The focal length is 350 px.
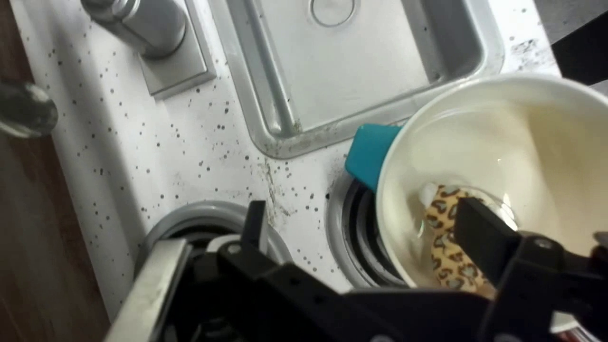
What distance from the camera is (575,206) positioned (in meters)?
0.192

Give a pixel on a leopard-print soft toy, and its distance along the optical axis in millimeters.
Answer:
(443, 223), 210 millimeters

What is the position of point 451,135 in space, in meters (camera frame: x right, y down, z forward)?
(0.089, -0.021, 0.208)

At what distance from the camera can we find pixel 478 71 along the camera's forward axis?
24.8 centimetres

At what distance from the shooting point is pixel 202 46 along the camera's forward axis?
283mm

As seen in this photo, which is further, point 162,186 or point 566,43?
point 566,43

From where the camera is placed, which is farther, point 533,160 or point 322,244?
point 322,244

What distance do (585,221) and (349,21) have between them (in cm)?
25.5

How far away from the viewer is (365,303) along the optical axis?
0.089m

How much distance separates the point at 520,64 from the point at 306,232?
0.201m

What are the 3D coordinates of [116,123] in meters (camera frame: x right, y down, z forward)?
(-0.171, -0.044, 0.319)

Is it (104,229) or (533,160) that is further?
(104,229)

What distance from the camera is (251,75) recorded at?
0.965 ft

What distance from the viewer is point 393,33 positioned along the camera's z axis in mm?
334

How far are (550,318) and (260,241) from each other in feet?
0.284

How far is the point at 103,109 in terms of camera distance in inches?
12.62

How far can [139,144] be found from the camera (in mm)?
316

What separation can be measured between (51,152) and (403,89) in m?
0.335
